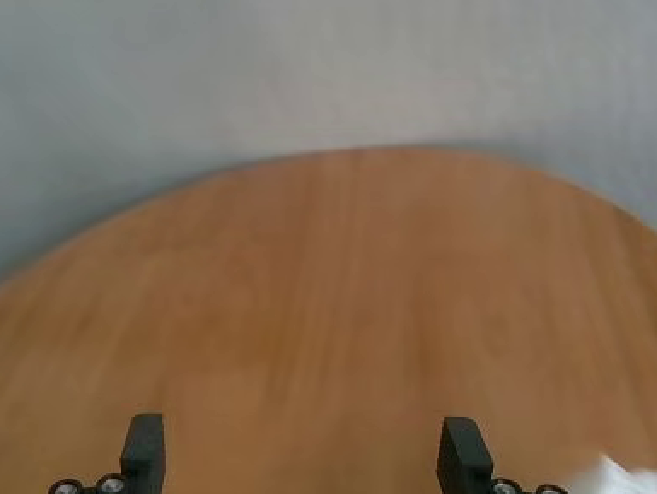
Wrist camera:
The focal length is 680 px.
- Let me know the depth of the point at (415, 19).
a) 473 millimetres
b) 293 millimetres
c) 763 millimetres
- a)
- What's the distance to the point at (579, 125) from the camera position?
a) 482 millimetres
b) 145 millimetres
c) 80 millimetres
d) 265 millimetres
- a)
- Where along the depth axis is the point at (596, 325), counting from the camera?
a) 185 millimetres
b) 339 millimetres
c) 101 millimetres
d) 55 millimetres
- b)
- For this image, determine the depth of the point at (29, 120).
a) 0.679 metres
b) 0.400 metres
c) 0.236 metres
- a)
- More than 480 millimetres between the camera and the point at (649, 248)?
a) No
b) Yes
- a)
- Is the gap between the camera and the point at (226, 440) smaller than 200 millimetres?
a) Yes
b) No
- b)
